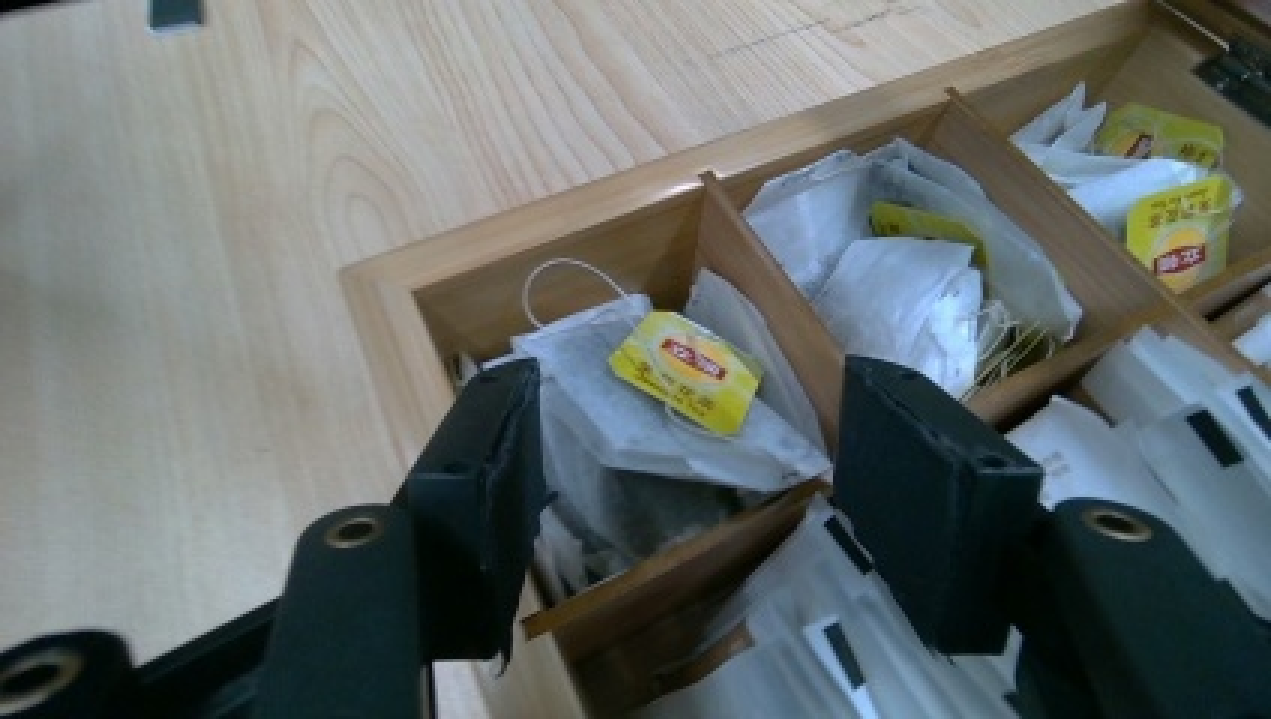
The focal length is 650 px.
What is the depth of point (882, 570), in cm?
9.6
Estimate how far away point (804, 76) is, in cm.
27.6
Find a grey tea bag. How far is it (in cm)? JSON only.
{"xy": [631, 435], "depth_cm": 11.5}
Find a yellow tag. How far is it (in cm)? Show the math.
Pixel: (684, 369)
Endpoints: (626, 332), (750, 406)
Apparent size = √((750 − 626)² + (406 − 332)²) = 144 px
Actual size ≈ 2.9 cm
Depth = focal length × actual size ÷ apparent size = 650 × 2.9 ÷ 144 = 13.1 cm
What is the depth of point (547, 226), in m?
0.136
